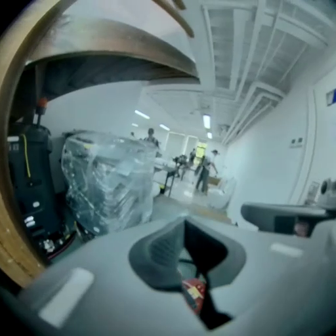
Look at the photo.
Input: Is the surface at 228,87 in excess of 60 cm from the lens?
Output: yep
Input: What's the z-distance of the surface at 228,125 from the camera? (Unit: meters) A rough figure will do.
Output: approximately 3.22 m
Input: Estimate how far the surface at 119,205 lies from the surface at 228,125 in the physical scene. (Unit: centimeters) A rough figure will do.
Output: approximately 417 cm
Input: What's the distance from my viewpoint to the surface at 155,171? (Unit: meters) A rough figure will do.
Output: approximately 2.36 m
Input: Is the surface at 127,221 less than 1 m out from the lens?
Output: yep
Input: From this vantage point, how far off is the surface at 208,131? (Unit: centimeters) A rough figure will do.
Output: approximately 361 cm
